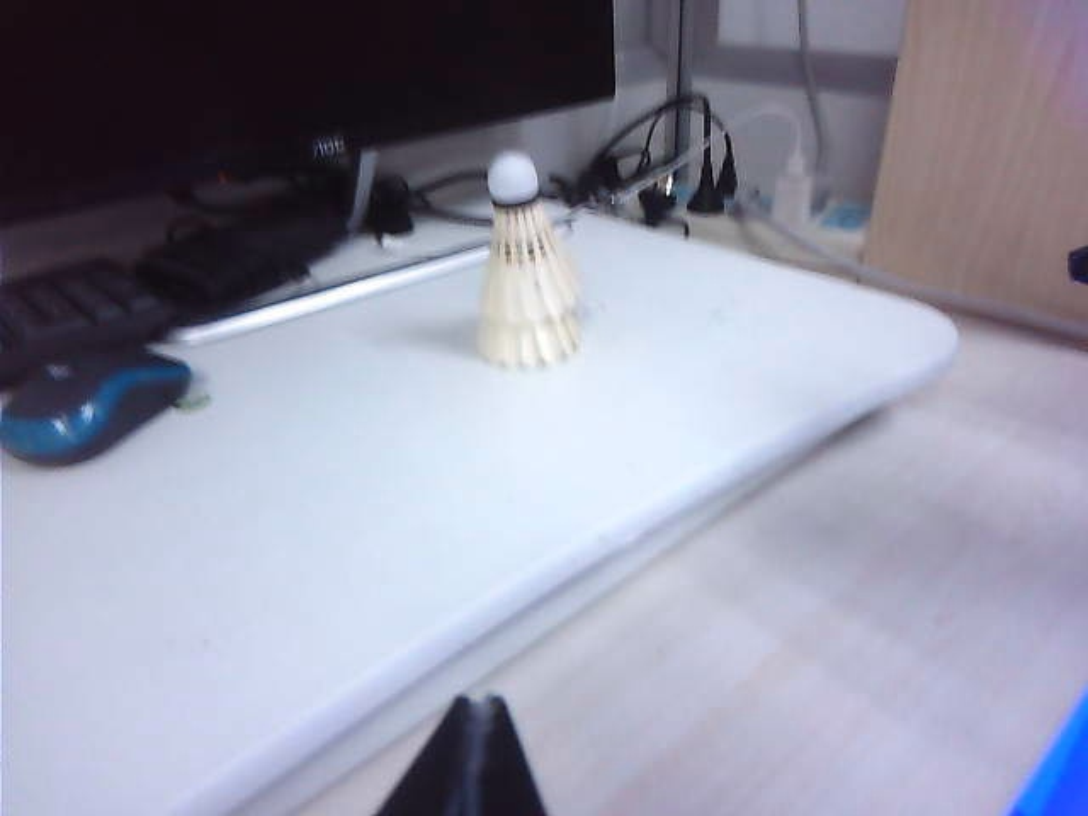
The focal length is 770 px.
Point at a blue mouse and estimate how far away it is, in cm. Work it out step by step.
Pixel: (89, 400)
Endpoints: (65, 362), (117, 439)
Span in the image = sqrt((117 - 65)^2 + (439 - 362)^2) = 93 px
Physical span: about 4.5 cm
Distance = focal length * physical span / span in the image = 770 * 4.5 / 93 = 37.3 cm
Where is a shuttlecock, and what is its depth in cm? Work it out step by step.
Pixel: (531, 288)
Endpoints: (528, 157), (528, 366)
Span in the image = 366 - 157 = 209 px
Physical span: about 11.1 cm
Distance = focal length * physical span / span in the image = 770 * 11.1 / 209 = 40.9 cm
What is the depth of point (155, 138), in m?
0.466
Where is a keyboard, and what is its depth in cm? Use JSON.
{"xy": [77, 306], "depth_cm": 46.3}
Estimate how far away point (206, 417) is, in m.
0.403
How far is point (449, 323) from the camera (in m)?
0.492
